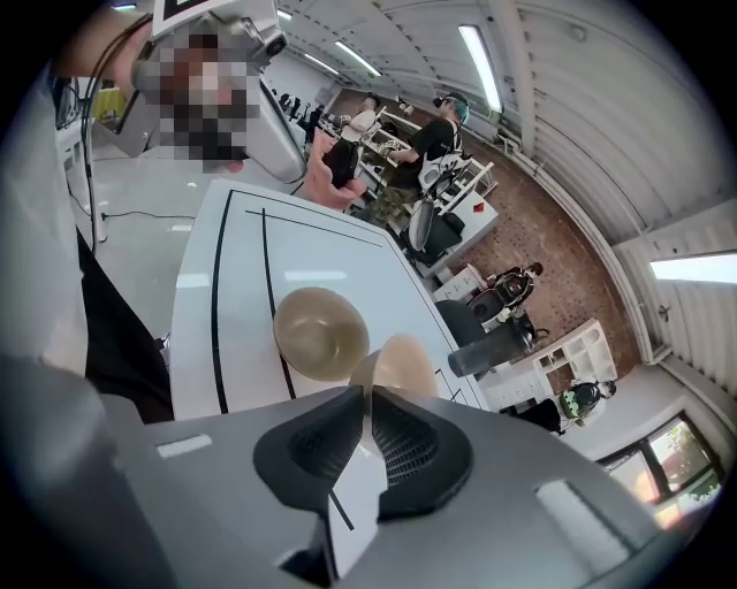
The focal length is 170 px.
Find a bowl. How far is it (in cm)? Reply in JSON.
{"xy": [320, 334], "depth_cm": 22.7}
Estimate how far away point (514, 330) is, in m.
0.293
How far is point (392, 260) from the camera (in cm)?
53.8
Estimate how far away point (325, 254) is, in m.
0.356
